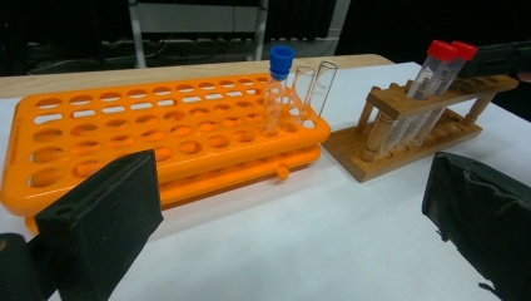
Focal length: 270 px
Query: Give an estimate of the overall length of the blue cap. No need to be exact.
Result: 22 millimetres
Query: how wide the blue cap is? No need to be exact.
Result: 14 millimetres
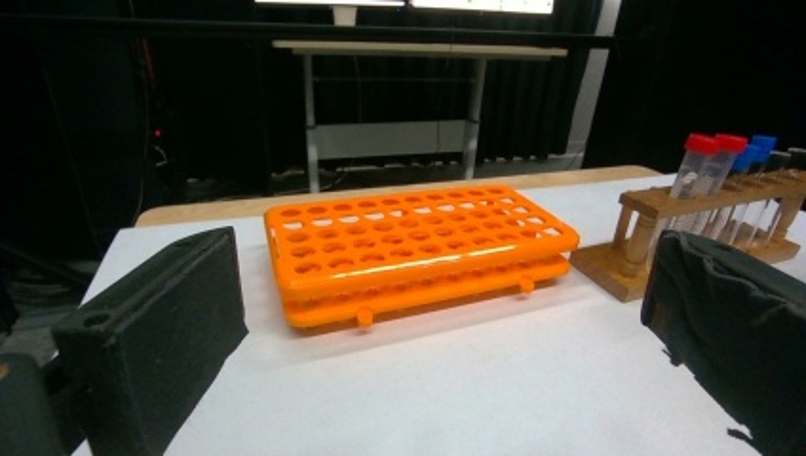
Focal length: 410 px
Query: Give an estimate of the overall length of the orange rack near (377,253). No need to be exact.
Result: 237 millimetres
